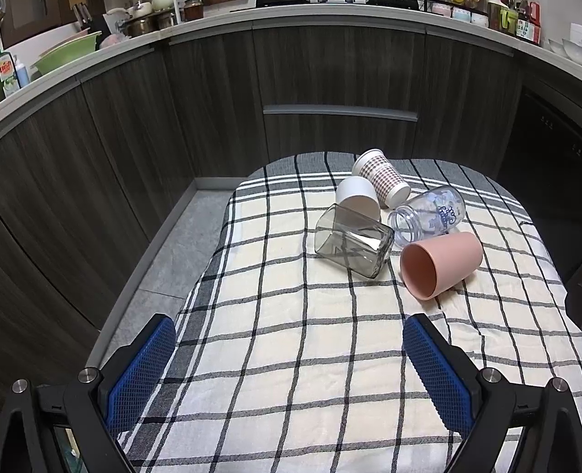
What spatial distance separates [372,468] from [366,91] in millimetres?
1057

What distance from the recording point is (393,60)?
79.6cm

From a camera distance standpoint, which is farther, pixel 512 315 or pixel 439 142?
pixel 439 142

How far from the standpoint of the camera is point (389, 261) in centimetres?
38.8

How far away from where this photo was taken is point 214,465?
196 millimetres

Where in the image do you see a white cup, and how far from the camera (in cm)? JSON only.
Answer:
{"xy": [356, 199], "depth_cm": 39.8}

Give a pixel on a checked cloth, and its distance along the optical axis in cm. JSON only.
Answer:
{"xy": [292, 375], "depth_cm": 28.2}

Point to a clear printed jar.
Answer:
(428, 215)

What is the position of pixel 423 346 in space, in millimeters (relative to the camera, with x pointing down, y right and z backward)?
(39, 48, -87)

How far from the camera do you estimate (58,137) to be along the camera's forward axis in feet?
1.730

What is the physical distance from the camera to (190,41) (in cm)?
84.2

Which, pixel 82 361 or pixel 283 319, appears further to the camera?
pixel 82 361

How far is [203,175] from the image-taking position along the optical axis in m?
1.324

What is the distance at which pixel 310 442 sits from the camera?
224 mm

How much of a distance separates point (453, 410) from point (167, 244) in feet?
3.999

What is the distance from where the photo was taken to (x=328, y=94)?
3.104 feet

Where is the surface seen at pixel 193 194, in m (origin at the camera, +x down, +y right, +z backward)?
(-0.213, -0.489, -1.340)

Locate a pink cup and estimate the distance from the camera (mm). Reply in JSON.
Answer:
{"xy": [441, 265], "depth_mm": 294}

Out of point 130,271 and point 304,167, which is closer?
point 304,167

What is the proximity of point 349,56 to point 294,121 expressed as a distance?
0.340m

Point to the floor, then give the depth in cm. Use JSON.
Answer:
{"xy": [173, 247], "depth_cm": 112.1}

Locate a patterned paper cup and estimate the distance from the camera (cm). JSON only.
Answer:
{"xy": [379, 178], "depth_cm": 45.0}

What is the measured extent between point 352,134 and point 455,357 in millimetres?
1079
